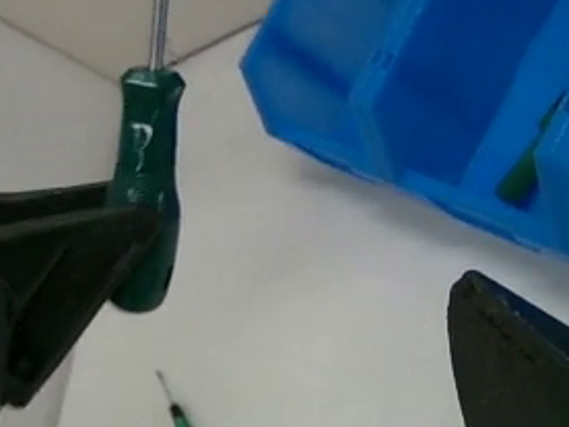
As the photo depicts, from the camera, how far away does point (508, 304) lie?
123 millimetres

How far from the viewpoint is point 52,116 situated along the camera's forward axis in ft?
3.015

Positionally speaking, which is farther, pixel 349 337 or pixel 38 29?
pixel 38 29

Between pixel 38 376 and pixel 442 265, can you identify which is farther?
pixel 442 265

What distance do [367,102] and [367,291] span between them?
0.159 meters

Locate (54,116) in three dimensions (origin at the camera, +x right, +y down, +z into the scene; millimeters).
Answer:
(-263, -111, 921)

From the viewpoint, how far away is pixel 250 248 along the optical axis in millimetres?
722

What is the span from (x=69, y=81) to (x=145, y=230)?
2.291 ft

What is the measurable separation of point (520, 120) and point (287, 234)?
0.221m

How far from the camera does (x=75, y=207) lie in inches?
12.73

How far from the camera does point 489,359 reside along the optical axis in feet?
0.411

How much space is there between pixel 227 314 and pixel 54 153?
33.1 cm

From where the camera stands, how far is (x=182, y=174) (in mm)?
846

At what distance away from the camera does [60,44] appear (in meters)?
0.927

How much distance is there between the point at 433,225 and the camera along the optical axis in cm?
58.7

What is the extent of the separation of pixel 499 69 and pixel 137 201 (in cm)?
34.7

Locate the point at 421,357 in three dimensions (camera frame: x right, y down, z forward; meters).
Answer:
(0.091, 0.096, 0.552)

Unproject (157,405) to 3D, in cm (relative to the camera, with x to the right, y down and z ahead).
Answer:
(-11.3, 17.0, 72.8)

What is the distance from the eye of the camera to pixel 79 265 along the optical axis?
0.295 m

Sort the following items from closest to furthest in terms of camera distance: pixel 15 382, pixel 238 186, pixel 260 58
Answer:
pixel 15 382
pixel 260 58
pixel 238 186

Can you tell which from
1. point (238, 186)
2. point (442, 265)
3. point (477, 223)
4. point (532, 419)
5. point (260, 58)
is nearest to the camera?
point (532, 419)

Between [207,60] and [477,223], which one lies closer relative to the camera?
[477,223]

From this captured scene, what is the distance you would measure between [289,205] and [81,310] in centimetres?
41.7
